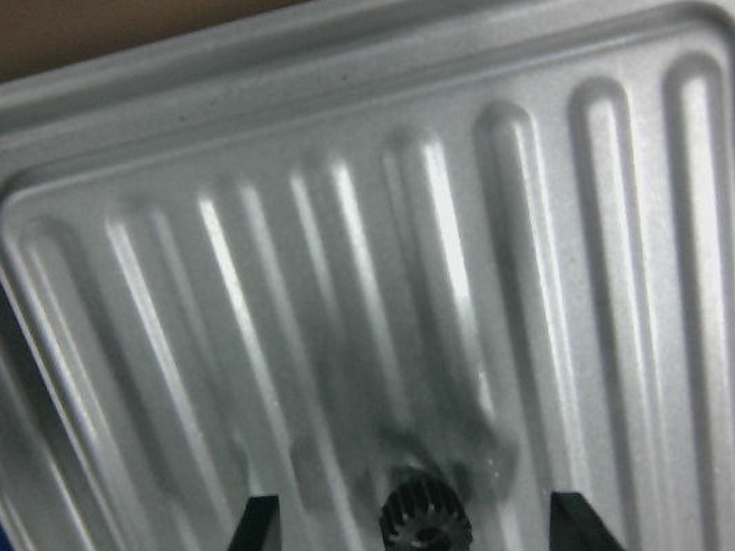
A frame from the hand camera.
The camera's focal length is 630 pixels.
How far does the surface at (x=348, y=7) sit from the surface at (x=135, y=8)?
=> 4.4 cm.
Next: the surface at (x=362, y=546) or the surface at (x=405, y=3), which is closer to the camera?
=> The surface at (x=405, y=3).
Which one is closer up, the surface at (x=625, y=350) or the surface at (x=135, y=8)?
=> The surface at (x=135, y=8).
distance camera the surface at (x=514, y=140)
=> 13.7 cm.
